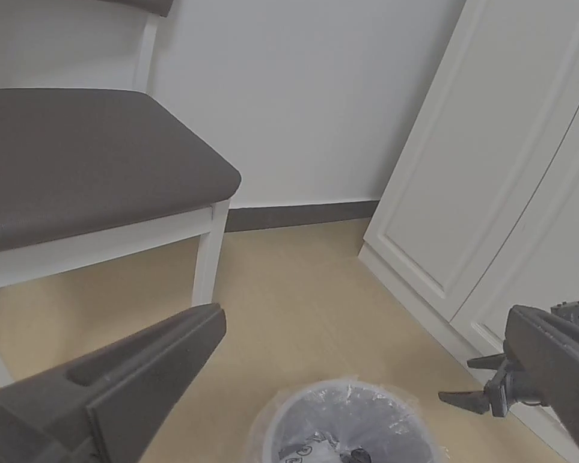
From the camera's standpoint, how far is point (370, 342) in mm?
811

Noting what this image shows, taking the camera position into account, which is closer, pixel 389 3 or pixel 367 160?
pixel 389 3

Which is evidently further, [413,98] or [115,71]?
[413,98]

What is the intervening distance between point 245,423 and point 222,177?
46.6 centimetres

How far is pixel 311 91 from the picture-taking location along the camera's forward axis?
82.6 centimetres

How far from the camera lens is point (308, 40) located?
2.342ft

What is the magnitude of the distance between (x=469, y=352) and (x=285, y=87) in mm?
886

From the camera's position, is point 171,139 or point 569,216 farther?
point 569,216

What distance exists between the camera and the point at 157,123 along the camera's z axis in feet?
1.557

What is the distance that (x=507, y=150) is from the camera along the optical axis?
58.7 centimetres

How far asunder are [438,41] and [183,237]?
104.7cm

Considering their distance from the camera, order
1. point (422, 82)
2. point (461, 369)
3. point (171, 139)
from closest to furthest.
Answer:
point (171, 139) < point (461, 369) < point (422, 82)

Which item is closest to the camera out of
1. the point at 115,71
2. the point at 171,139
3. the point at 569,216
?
the point at 171,139

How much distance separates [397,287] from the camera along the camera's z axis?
957 mm

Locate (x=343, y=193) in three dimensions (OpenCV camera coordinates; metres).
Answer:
(0.203, -0.141, 1.178)

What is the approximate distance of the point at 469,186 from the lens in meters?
0.689

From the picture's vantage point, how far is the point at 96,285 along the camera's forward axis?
2.361 ft

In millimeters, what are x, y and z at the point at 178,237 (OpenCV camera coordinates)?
(-149, 11, 426)

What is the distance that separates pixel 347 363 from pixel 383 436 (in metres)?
0.335

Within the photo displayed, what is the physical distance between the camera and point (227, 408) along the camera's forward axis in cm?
59.3

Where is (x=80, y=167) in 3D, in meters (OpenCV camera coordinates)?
(-0.240, -0.060, 0.326)

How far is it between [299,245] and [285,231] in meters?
0.078

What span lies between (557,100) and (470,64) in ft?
0.825
